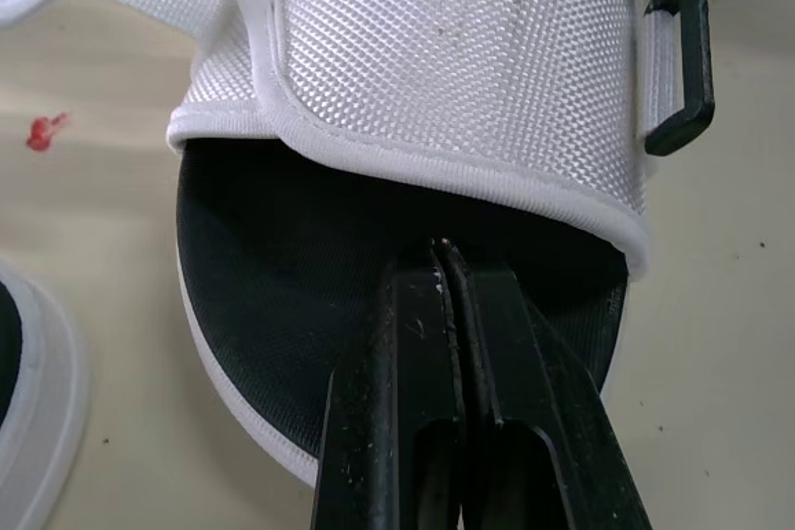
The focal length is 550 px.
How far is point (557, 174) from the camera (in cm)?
8.4
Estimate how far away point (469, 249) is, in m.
0.084
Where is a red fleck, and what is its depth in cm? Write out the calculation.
Location: (44, 127)
Edges: (29, 148), (53, 118)
Size in pixels = √((53 - 29)² + (148 - 118)²) = 38 px
True size ≈ 1.0 cm
Distance = focal length · true size / size in pixels = 550 · 1.0 / 38 = 14.5 cm
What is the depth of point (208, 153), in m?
0.109
